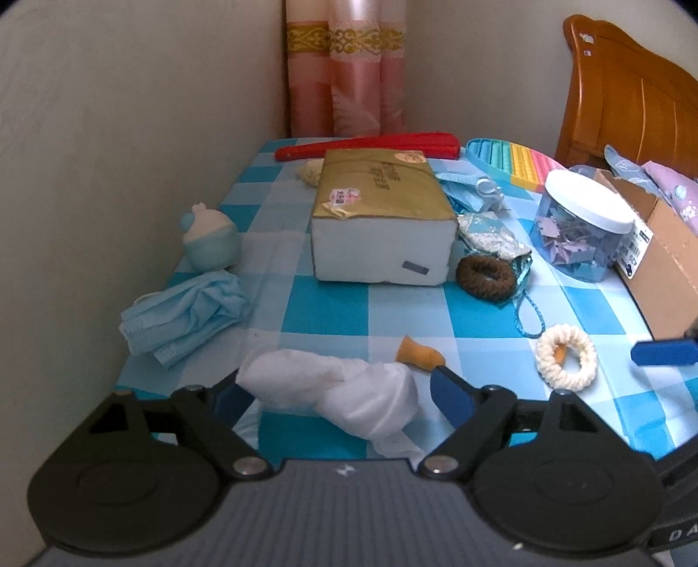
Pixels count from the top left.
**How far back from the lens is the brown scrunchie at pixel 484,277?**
22.3 centimeters.

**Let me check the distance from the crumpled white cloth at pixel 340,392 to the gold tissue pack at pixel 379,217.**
11.3 centimeters.

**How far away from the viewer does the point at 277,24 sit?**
43.7 centimeters.

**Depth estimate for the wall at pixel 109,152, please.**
15.1 centimeters.

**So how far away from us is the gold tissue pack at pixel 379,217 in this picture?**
19.8 centimeters.

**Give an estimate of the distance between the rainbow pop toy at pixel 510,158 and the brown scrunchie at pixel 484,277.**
34.2 centimeters.

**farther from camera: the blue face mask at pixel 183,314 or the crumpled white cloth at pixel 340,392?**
The blue face mask.

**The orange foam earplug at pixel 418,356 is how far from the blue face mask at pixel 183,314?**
14.0 centimeters.

